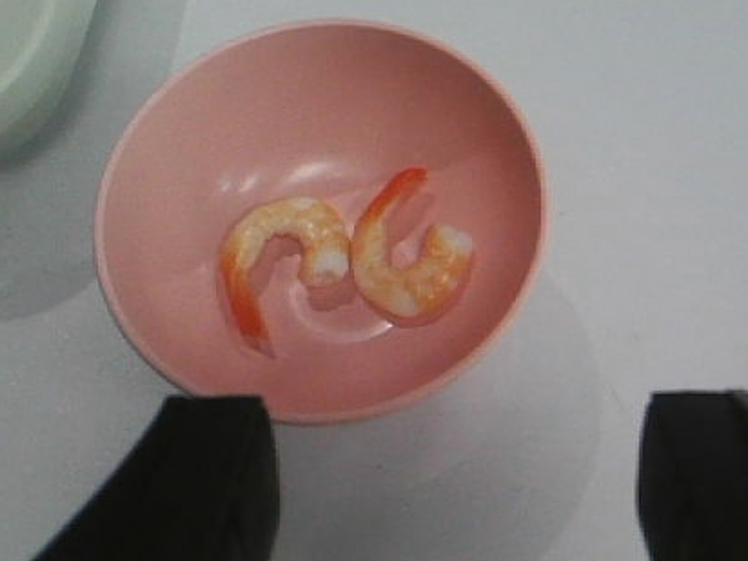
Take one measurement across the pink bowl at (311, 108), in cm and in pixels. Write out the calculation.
Physical size: about 13.2 cm
Edges: (114, 154), (528, 283)
Size in pixels = sqrt((528 - 114)^2 + (283 - 154)^2) = 434 px
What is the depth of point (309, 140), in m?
0.321
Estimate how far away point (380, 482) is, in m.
0.292
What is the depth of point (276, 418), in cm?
24.0
